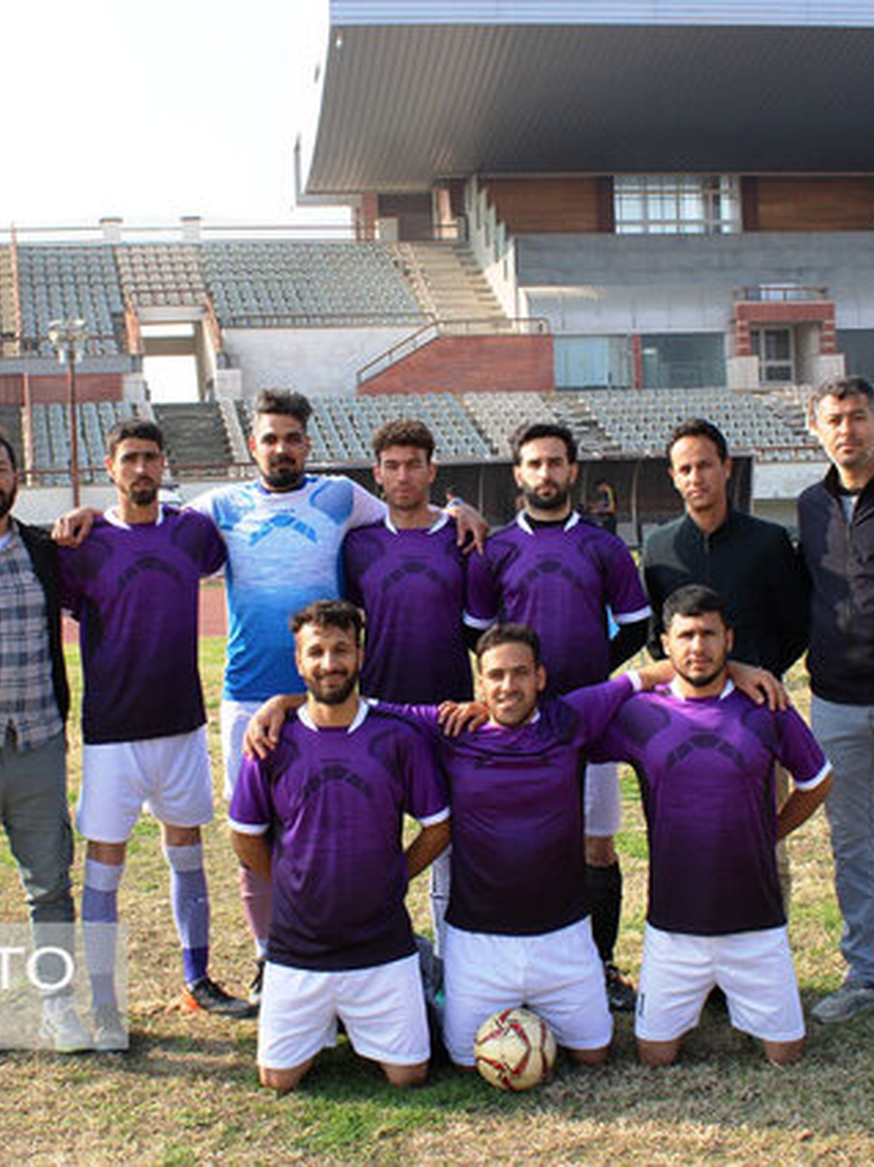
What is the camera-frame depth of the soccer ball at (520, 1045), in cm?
463.3
